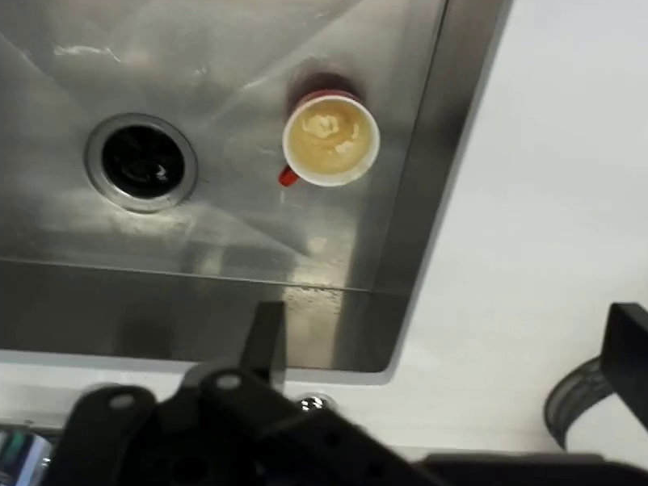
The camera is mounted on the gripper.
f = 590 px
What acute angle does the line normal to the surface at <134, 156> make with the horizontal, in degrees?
90
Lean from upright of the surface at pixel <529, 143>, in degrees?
90
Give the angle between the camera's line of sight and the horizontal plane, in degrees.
56
